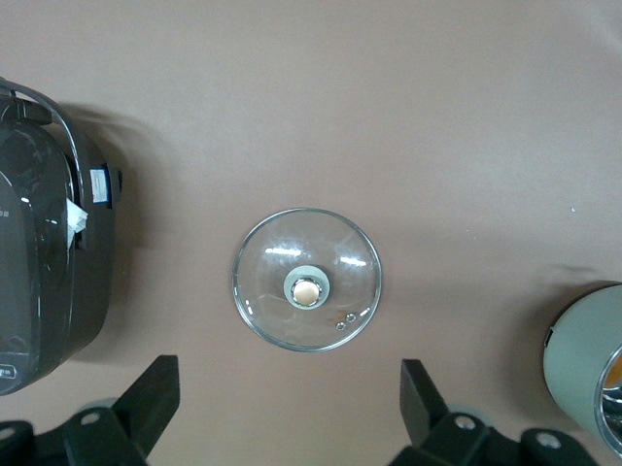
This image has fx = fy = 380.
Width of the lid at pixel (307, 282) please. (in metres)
0.238 meters.
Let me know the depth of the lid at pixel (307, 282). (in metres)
0.556 meters.
